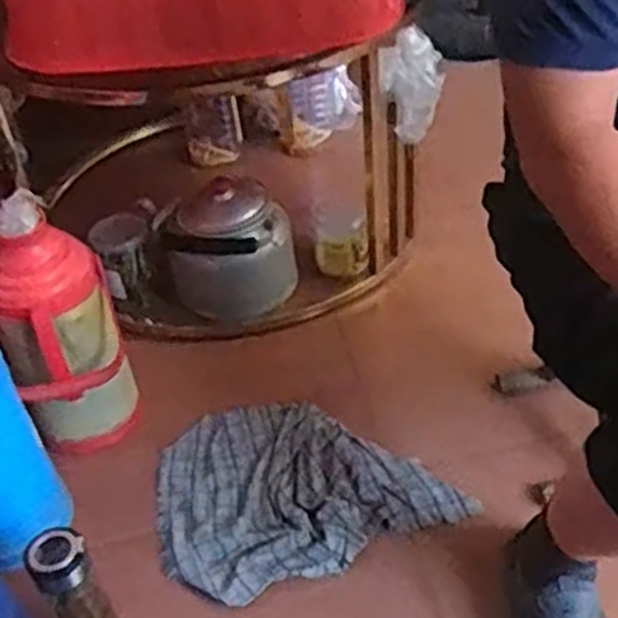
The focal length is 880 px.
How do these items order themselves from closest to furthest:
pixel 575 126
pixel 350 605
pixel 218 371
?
pixel 575 126, pixel 350 605, pixel 218 371

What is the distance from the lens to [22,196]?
1.066 m

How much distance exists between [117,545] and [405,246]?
2.322 ft

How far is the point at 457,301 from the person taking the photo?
1.448m

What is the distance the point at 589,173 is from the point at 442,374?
727 millimetres

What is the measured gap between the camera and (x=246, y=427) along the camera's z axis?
1290 millimetres

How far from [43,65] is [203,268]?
1.240 feet

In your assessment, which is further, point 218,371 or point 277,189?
point 277,189

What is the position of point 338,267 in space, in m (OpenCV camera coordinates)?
(0.051, -0.072, 1.507)

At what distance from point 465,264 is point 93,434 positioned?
683 millimetres

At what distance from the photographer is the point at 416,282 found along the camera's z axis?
4.886 ft

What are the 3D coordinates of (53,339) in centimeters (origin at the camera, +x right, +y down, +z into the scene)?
(-32.2, 3.9, 113.0)

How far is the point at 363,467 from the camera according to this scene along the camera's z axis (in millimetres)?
1190

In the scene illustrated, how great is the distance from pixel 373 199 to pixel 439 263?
183 mm

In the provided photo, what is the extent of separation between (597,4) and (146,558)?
2.679 ft

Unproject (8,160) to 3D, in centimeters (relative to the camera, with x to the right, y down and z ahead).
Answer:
(-47.1, -23.3, 141.0)

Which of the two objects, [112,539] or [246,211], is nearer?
[112,539]

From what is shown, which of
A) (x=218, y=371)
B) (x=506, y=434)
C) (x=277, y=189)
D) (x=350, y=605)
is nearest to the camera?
(x=350, y=605)

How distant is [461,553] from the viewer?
3.593 ft

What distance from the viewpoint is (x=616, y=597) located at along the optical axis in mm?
983

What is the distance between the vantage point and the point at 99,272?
1.176 meters

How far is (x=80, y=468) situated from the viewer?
125.4 cm

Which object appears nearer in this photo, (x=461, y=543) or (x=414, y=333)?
(x=461, y=543)
